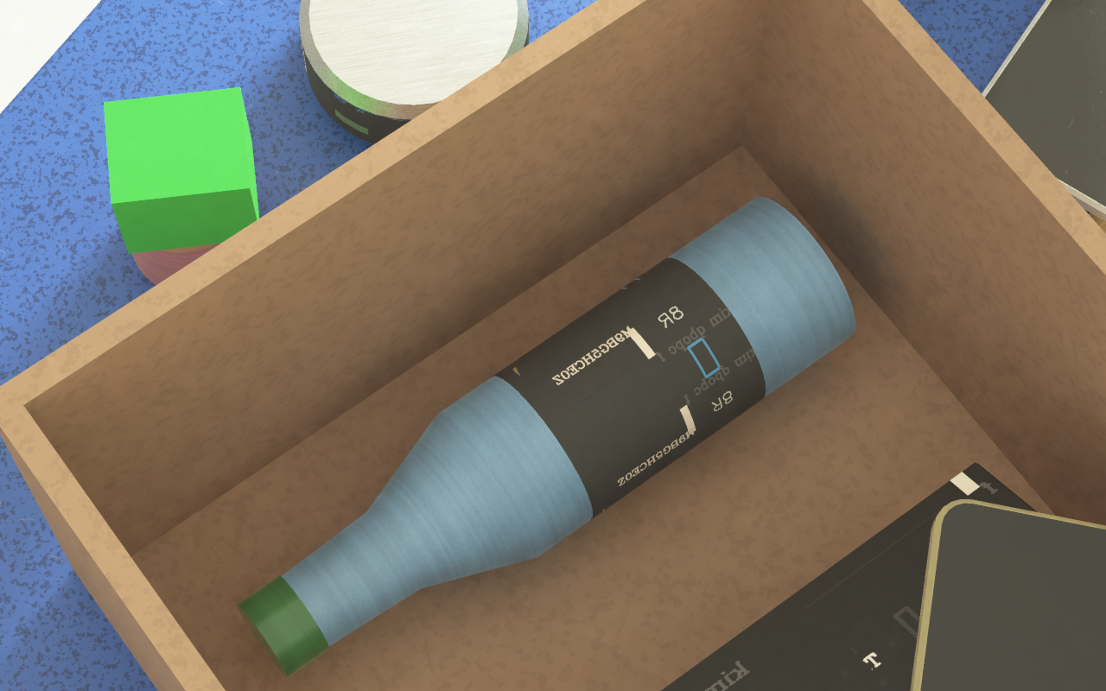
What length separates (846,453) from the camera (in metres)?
0.937

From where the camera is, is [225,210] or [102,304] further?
[102,304]

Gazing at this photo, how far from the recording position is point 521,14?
96.8cm

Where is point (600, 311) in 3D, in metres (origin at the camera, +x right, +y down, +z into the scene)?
(0.017, -0.012, 0.903)

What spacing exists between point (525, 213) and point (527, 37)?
0.334ft

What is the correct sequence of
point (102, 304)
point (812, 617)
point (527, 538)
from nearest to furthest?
point (812, 617) < point (527, 538) < point (102, 304)

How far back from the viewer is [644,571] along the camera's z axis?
0.920m

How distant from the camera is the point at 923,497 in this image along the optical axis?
3.056ft

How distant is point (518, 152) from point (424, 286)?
0.224 ft

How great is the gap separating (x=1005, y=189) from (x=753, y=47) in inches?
5.30

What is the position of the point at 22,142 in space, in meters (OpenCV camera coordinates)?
(-0.199, -0.076, 0.984)

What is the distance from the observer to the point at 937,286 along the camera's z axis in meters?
0.899

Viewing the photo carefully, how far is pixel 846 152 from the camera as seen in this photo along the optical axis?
2.950 feet

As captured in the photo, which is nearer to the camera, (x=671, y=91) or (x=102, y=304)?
(x=671, y=91)

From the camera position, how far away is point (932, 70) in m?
0.807

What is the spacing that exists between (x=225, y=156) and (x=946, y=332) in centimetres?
25.8

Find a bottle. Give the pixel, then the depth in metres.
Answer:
(573,426), 0.877 metres

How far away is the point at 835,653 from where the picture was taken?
0.809m
